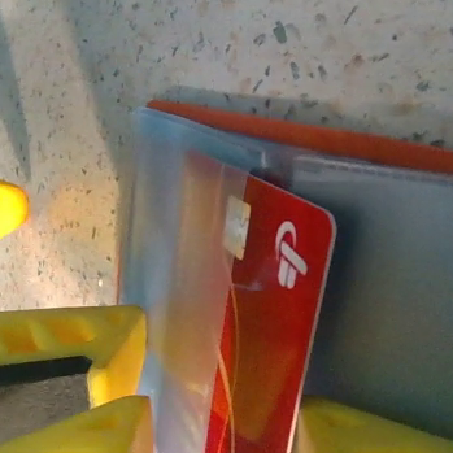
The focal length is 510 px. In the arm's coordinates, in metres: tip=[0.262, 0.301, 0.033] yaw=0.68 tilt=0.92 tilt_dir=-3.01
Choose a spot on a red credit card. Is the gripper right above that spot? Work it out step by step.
Red credit card: at (278, 234)
Where the gripper would land: (262, 406)
Error right in the picture ≈ 0.003 m
Error up in the picture ≈ 0.034 m
Picture right, in the arm's axes = (cos(yaw), sin(yaw)) = (cos(0.68), sin(0.68)) = (0.778, 0.629)
Picture up, in the arm's axes = (-sin(yaw), cos(yaw)) = (-0.629, 0.778)
Move = error right · picture right + error up · picture up = 0.003 · (0.778, 0.629) + 0.034 · (-0.629, 0.778) = (-0.019, 0.028) m
Goal = tip + move = (0.262, 0.301) + (-0.019, 0.028) = (0.243, 0.329) m
Length of the move = √((-0.019)² + 0.028²) = 0.034 m
Lined up (within 0.02 m)? 0.034 ≥ 0.02, so no
